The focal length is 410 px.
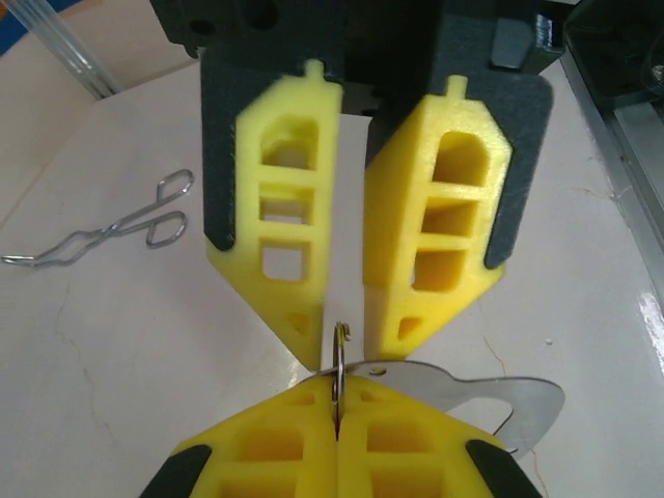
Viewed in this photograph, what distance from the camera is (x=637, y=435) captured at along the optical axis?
0.18m

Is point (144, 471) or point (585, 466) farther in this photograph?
point (144, 471)

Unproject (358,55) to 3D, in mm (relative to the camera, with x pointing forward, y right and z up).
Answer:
(101, 6, 48)

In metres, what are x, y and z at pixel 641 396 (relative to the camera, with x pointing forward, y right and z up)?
(0.183, 0.140, -0.067)

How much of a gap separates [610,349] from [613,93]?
0.19 metres

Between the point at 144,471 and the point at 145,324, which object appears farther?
the point at 145,324

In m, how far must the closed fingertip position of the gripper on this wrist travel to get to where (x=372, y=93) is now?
0.08

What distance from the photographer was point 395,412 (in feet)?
0.24

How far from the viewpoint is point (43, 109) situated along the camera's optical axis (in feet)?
2.25

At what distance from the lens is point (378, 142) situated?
11.5cm

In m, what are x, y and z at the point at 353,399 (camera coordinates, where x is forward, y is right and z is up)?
(0.079, 0.004, -0.030)

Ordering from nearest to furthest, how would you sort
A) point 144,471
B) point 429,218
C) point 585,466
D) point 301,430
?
1. point 301,430
2. point 429,218
3. point 585,466
4. point 144,471

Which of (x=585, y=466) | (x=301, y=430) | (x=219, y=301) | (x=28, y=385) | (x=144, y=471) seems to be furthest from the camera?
(x=28, y=385)

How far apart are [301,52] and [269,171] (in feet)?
0.07

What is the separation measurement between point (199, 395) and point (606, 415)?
23.4 centimetres

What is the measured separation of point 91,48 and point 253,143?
2.821ft

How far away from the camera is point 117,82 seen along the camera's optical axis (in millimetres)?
787

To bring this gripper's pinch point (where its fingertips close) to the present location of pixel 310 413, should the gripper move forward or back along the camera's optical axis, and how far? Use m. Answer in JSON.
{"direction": "back", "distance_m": 0.019}

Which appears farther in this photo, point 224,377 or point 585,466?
point 224,377

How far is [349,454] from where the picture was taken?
6.2 cm

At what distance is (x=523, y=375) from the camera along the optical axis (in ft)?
0.68

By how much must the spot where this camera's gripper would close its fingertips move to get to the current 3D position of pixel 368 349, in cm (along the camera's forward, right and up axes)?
(0.7, 0.7, 1.0)

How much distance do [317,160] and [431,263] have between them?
3.8 cm

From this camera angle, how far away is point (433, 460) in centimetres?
6.1

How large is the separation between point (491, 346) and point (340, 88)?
18.7 cm

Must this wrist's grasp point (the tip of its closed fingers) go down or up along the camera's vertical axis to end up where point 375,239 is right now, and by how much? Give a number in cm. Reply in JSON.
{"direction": "up", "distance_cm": 3.7}

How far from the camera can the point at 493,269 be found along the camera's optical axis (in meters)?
0.09
